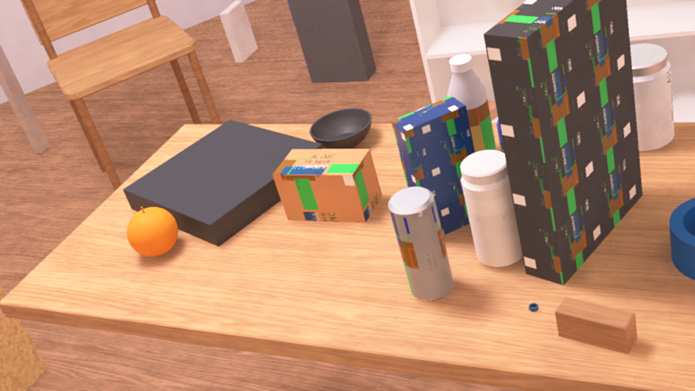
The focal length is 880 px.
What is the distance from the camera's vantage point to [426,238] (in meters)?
0.99

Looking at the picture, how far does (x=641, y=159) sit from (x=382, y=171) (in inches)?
14.59

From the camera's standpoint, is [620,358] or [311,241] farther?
[311,241]

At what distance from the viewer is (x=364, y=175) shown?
1.21 metres

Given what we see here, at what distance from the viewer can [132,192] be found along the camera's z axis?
1375 millimetres

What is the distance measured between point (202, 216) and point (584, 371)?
60.1 cm

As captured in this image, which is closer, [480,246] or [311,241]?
[480,246]

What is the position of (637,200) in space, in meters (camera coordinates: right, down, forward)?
(0.364, 0.006, 1.102)

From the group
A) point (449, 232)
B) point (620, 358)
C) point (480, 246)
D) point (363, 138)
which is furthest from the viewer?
point (363, 138)

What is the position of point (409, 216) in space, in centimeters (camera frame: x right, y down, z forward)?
(6.9, 2.4, 97.3)

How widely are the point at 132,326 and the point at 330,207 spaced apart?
312mm

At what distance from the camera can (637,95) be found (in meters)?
1.14

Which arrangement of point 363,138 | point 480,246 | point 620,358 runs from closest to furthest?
1. point 620,358
2. point 480,246
3. point 363,138

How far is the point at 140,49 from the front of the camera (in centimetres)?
284.2

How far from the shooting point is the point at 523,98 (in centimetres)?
89.0

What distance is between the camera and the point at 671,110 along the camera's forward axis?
3.832ft

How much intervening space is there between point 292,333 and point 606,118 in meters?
0.45

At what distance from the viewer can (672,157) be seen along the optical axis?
116.4 cm

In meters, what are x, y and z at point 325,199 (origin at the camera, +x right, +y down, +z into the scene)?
(-0.031, 0.006, 1.218)

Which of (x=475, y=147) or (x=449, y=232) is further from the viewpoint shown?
(x=475, y=147)

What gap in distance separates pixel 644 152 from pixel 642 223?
6.36 inches

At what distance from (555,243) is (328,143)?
49.3 cm

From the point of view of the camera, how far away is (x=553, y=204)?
0.95 m
